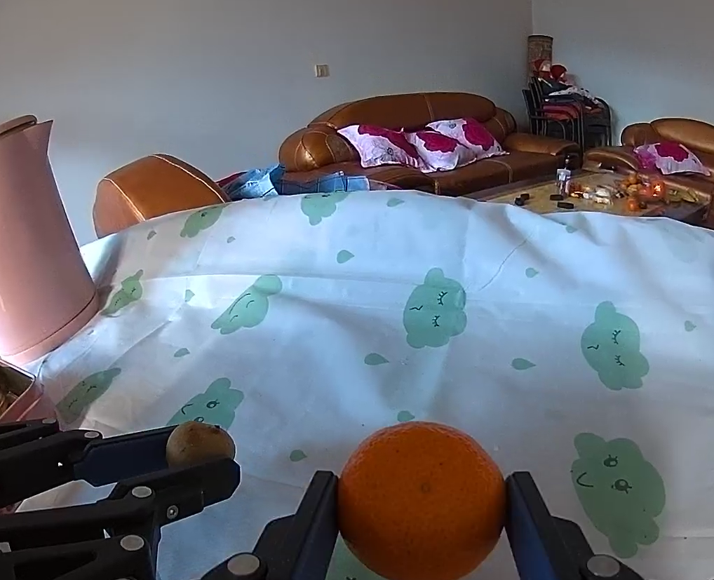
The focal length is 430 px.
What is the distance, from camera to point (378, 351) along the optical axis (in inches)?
10.07

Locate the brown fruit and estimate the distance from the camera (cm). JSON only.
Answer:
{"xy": [198, 441], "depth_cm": 15.5}

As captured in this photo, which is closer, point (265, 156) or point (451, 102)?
point (265, 156)

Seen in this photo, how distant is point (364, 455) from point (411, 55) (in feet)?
11.538

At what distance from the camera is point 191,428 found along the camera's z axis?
15.9 centimetres

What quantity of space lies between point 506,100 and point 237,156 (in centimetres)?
263.2

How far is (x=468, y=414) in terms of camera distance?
7.90 inches

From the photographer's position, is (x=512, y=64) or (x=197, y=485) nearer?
(x=197, y=485)

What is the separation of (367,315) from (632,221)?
20.7cm

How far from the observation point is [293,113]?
8.791 ft

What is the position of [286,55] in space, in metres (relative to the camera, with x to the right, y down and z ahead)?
(-0.503, -1.551, 2.513)

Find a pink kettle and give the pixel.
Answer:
(18, 253)

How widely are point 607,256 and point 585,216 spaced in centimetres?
4.6

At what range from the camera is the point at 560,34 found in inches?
136.39

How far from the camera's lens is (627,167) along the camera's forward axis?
2593mm

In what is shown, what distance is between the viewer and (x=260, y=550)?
7.7 cm

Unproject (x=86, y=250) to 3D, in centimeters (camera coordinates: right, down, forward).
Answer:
(-35.3, -6.8, 48.2)

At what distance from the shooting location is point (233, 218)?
395 millimetres
